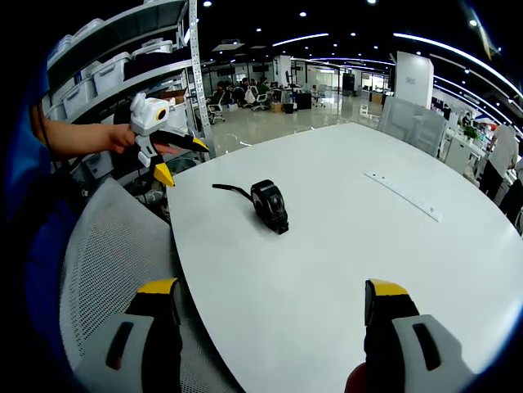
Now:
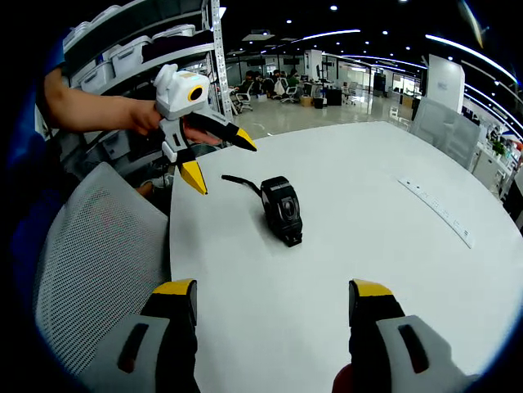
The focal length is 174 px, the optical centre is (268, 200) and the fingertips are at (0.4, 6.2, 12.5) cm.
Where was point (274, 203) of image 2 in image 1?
[264, 200]
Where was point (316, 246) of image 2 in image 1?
[303, 235]
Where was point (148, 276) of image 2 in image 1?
[160, 274]
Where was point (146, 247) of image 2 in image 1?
[155, 250]
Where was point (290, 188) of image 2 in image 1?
[275, 188]
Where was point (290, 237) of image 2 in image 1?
[279, 227]
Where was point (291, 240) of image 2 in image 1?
[281, 228]
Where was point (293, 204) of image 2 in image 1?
[279, 199]
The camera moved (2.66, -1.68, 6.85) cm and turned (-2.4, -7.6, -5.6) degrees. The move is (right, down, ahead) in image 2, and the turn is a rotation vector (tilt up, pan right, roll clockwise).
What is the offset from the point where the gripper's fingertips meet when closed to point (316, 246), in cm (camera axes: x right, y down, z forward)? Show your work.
Match in image 1: (303, 235)
Lens distortion: too large to triangulate
Depth by eye ≈ 26.7 cm
Right of the camera ≈ 7.9 cm
Down from the camera ≈ 7.5 cm
Offset = (right, down, depth) - fingertips = (7.9, 7.5, 26.7) - (0.4, 6.2, 12.5) = (7.5, 1.3, 14.2) cm
Would the fingertips close on that exact spot? no
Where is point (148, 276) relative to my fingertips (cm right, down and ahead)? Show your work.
Match in image 1: (160, 274)
Lens distortion: too large to triangulate
Depth by eye ≈ 22.4 cm
Right of the camera ≈ -20.6 cm
Down from the camera ≈ 13.0 cm
Offset = (right, down, depth) - fingertips = (-20.6, 13.0, 22.4) - (0.4, 6.2, 12.5) = (-21.0, 6.8, 9.9) cm
Would the fingertips close on that exact spot? no
